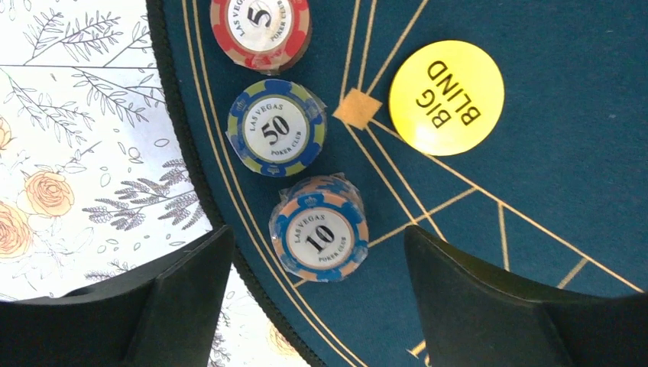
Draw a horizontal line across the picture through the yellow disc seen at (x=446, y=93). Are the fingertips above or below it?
below

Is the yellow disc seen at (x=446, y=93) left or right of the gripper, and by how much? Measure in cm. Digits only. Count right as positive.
+5.6

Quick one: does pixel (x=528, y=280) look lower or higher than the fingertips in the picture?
lower

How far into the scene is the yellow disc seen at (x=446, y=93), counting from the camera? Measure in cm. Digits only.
14.6

